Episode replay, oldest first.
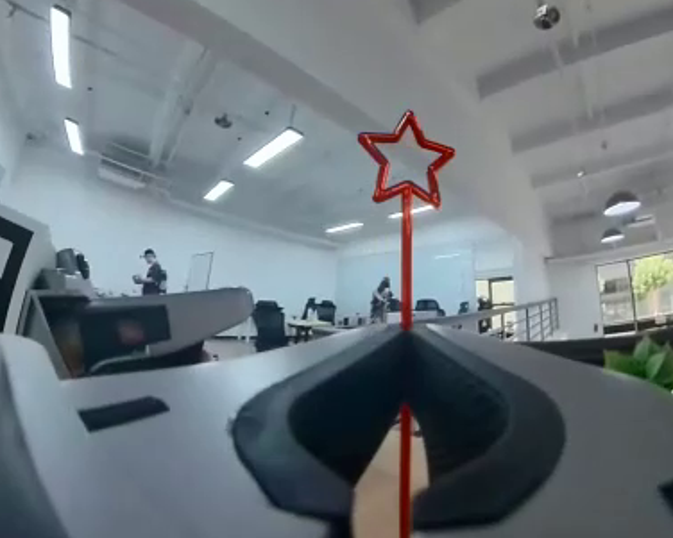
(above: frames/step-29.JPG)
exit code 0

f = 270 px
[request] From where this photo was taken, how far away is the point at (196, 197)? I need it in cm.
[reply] 584
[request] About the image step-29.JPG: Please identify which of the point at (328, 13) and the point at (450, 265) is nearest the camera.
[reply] point at (328, 13)
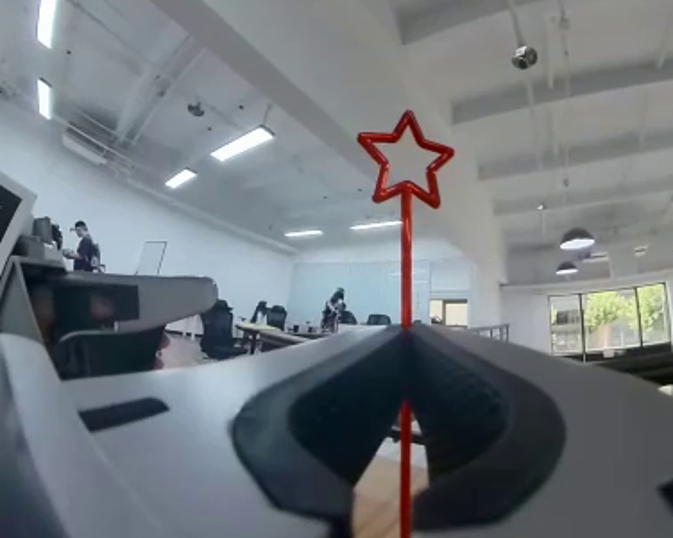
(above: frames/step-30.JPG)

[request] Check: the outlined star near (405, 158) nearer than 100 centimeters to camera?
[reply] no
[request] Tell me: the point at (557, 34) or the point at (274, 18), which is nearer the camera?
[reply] point at (274, 18)
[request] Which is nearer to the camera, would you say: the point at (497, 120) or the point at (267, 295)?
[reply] point at (497, 120)
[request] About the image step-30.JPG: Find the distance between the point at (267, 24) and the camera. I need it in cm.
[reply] 96
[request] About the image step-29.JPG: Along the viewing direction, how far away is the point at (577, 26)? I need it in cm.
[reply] 125
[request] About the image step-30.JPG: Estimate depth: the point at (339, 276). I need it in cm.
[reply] 617
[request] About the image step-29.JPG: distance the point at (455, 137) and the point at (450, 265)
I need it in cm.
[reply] 388
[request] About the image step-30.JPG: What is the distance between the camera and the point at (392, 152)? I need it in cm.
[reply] 185
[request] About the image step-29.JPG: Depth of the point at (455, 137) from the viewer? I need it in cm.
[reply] 209
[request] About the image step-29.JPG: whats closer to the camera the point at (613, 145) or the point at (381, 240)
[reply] point at (613, 145)
